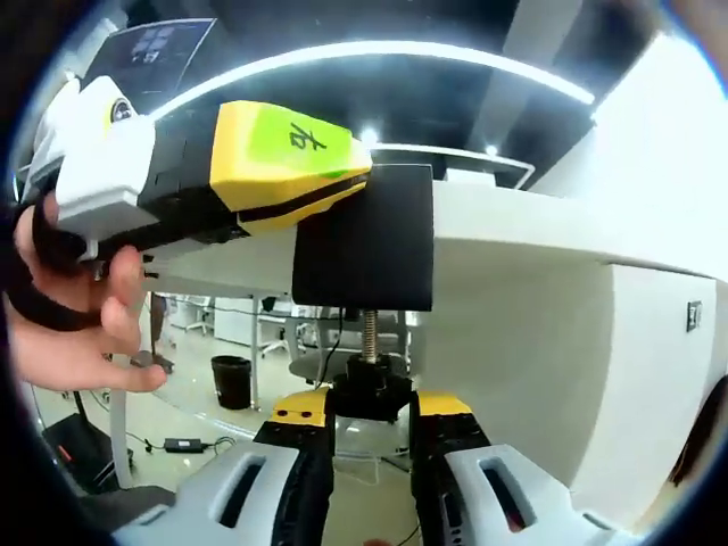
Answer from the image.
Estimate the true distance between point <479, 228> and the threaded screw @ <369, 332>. Around 0.2 feet.
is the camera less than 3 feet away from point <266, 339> No.
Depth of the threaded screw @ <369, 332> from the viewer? Around 0.3 feet.
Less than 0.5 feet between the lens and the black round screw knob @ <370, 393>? Yes.
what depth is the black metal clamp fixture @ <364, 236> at Around 0.3 feet.
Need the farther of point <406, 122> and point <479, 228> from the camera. Point <406, 122>.
